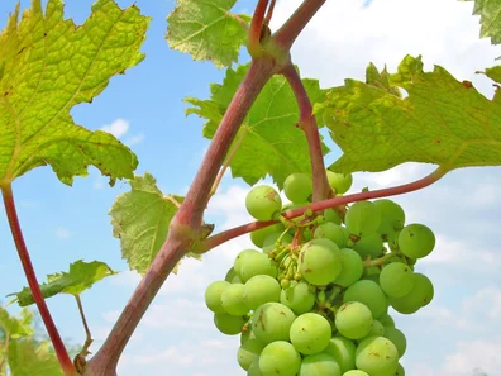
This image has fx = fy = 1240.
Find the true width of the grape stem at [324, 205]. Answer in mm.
3 mm
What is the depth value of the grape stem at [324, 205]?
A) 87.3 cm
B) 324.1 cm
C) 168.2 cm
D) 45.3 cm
D
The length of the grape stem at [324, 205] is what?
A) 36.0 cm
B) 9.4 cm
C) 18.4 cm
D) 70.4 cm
B
